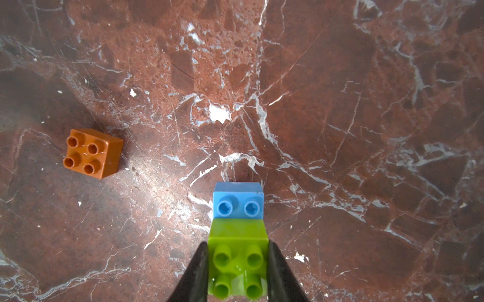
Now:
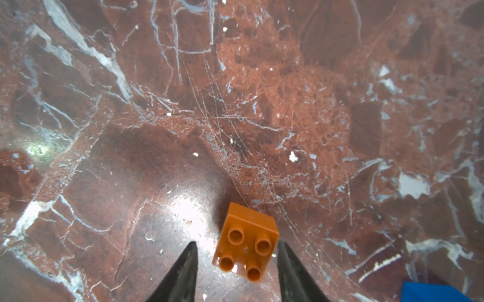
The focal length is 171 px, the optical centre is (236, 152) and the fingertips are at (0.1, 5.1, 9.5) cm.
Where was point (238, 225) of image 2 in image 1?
[74, 134]
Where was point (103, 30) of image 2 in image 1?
out of view
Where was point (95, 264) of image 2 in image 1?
out of view
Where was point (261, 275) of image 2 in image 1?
[96, 171]
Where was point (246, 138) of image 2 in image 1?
[97, 78]
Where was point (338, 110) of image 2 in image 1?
[161, 57]
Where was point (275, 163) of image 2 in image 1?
[120, 98]
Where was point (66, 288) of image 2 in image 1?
out of view
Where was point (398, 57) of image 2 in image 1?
[199, 17]
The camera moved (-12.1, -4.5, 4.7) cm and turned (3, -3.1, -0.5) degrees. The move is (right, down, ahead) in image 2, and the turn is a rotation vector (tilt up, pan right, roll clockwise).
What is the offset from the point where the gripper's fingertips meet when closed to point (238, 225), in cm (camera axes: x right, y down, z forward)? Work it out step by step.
Same point in image 1: (74, 134)
Lens distortion: small
With the camera's turn undone = (74, 134) rotated by (-3, 3.1, 0.5) degrees = (91, 142)
Disparity in x = 91 − 238 = -147 px
Pixels from centre = 91 − 236 = -145 px
Depth = (focal length × move right − pixels from centre × move ahead) / disparity = (171 × (-12.1) − (-145) × 4.7) / (-147) = (-2069.1 − (-681.5)) / (-147) = -1387.6 / (-147) = 9.4 cm
Right of the camera ≈ 0.1 cm
Down from the camera ≈ 3.8 cm
From the fingertips = (right, down, depth) − fingertips = (0.1, 3.8, 9.4) − (0.1, 5.1, 9.5) = (0.0, -1.3, -0.1) cm
If I closed now, would that point be between the fingertips? maybe
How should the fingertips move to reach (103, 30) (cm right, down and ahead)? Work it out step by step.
Same point in image 1: out of view, so can't triangulate
Depth by eye ≈ 11.2 cm
Right of the camera ≈ -8.7 cm
Down from the camera ≈ -7.5 cm
From the fingertips = (right, down, depth) − fingertips = (-8.7, -7.5, 11.2) − (0.1, 5.1, 9.5) = (-8.8, -12.6, 1.7) cm
If I closed now, would that point be between the fingertips? no
